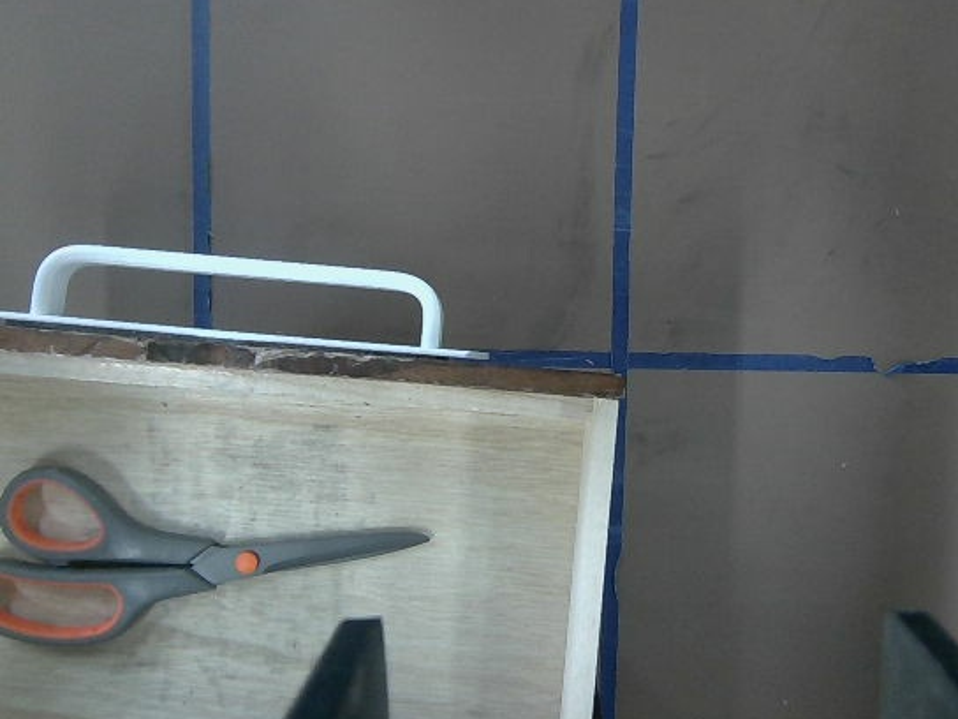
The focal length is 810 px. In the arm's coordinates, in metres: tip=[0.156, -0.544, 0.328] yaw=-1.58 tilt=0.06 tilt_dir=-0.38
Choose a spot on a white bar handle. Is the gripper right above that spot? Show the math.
White bar handle: pixel (64, 261)
Where the gripper would land: (588, 457)
Error right in the picture ≈ -0.213 m
Error up in the picture ≈ 0.085 m
Picture right, in the arm's axes = (cos(yaw), sin(yaw)) = (cos(-1.58), sin(-1.58)) = (-0.009, -1.000)
Picture up, in the arm's axes = (-sin(yaw), cos(yaw)) = (1.000, -0.009)
Move = error right × picture right + error up × picture up = -0.213 × (-0.009, -1.000) + 0.085 × (1.000, -0.009) = (0.087, 0.212) m
New position = tip + move = (0.156, -0.544) + (0.087, 0.212) = (0.243, -0.332) m
Distance to move = √(0.087² + 0.212²) = 0.229 m
Lined up (within 0.02 m)? 0.229 ≥ 0.02, so no
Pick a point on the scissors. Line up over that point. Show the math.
Scissors: pixel (111, 568)
Where the gripper would land: (588, 457)
Error right in the picture ≈ -0.211 m
Error up in the picture ≈ -0.049 m
Picture right, in the arm's axes = (cos(yaw), sin(yaw)) = (cos(-1.58), sin(-1.58)) = (-0.009, -1.000)
Picture up, in the arm's axes = (-sin(yaw), cos(yaw)) = (1.000, -0.009)
Move = error right × picture right + error up × picture up = -0.211 × (-0.009, -1.000) + (-0.049) × (1.000, -0.009) = (-0.047, 0.211) m
New position = tip + move = (0.156, -0.544) + (-0.047, 0.211) = (0.109, -0.333) m
Distance to move = √((-0.047)² + 0.211²) = 0.216 m
Lined up before the move (within 0.02 m)? 0.216 ≥ 0.02, so no
